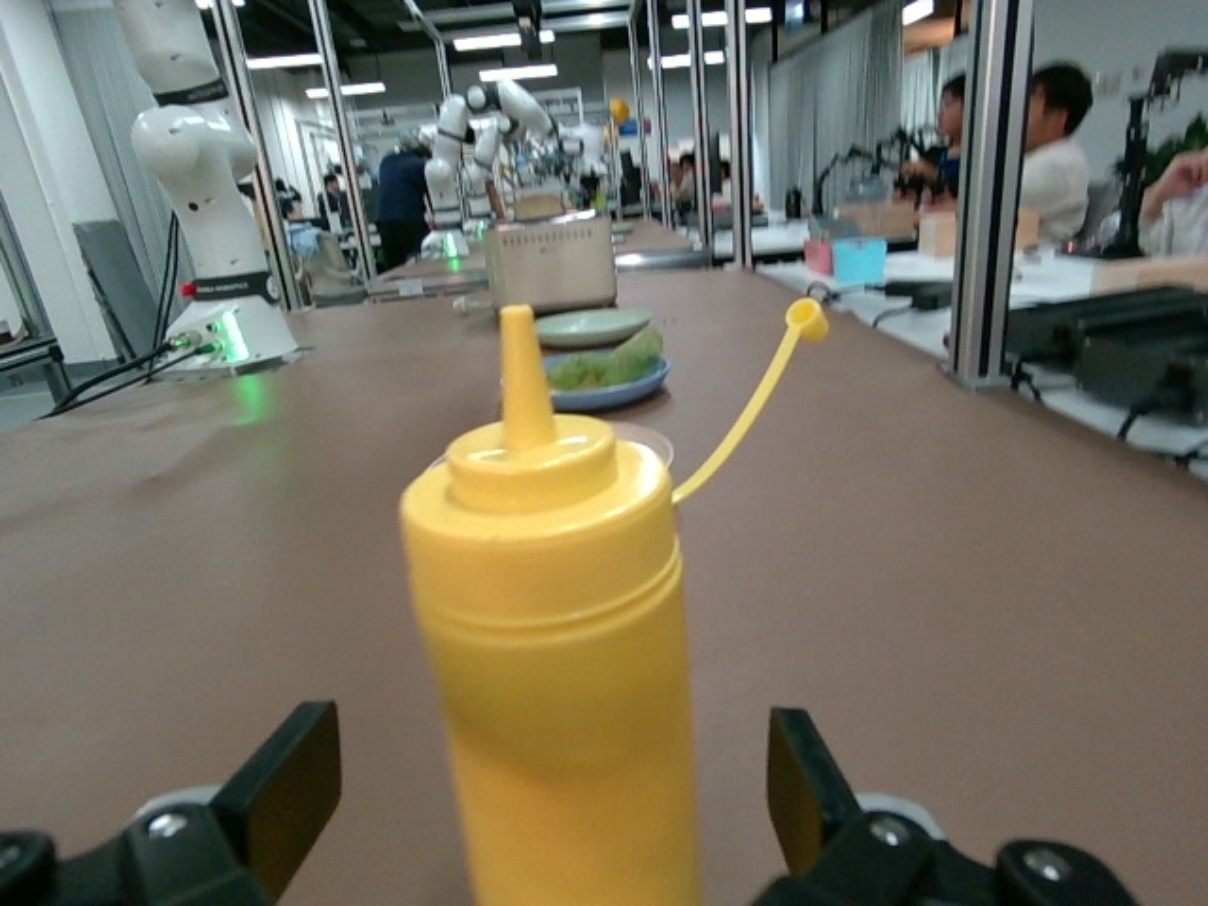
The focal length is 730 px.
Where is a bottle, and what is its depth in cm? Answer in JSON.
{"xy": [538, 536], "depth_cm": 13.7}
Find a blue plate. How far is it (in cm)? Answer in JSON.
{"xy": [569, 401], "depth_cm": 76.8}
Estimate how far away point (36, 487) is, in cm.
72.0
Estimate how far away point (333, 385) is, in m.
1.021
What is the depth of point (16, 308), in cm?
183.7
